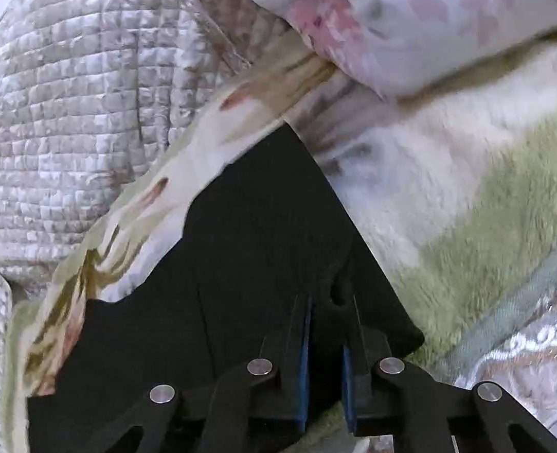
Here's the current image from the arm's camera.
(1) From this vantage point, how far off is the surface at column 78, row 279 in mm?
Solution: It's 468 mm away.
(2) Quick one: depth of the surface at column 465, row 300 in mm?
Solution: 119 mm.
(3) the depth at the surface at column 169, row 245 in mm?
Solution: That's 318 mm.
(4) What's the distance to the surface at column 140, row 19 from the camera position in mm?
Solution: It's about 393 mm away.
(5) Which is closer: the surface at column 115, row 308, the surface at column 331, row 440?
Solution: Going with the surface at column 331, row 440.
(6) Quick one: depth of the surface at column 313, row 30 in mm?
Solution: Roughly 286 mm from the viewpoint.
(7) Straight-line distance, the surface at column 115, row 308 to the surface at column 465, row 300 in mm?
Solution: 309 mm
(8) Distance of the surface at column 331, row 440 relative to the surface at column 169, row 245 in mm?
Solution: Best guess: 249 mm.
